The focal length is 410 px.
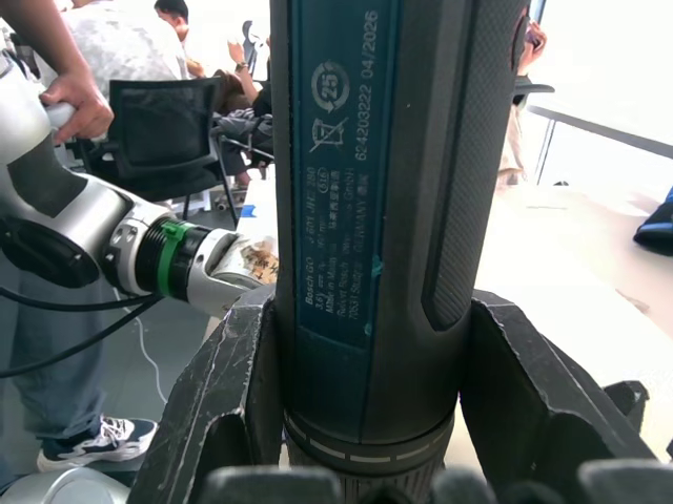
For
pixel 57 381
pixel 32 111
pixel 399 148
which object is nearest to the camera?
pixel 399 148

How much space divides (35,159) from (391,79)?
0.908 feet

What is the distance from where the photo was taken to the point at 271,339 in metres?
0.07

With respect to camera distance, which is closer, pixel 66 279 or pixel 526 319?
pixel 526 319

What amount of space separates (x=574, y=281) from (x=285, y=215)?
1.449 feet

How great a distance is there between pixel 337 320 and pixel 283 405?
28mm

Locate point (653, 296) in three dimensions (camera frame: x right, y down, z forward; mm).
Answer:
(313, 48, 411)

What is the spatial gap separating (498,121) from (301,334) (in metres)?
0.05

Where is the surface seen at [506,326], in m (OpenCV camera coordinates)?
(0.028, 0.013, 0.070)

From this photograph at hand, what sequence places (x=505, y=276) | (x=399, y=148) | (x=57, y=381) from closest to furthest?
(x=399, y=148) < (x=505, y=276) < (x=57, y=381)

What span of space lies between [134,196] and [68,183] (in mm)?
42

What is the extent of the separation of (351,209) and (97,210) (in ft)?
0.89

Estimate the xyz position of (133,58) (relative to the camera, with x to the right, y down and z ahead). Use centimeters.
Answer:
(-64.7, -59.8, 128.4)

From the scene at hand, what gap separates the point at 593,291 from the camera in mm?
414

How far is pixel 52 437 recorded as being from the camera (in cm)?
88.5

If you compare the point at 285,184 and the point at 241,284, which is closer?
the point at 285,184

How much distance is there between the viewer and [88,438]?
92.0cm

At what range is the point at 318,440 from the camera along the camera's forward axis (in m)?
0.08

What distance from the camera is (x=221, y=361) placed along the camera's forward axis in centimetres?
6.5

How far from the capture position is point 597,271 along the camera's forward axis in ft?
1.49

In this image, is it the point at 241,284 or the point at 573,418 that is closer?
the point at 573,418

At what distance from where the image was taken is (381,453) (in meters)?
0.08

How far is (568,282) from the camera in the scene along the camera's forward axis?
0.43m
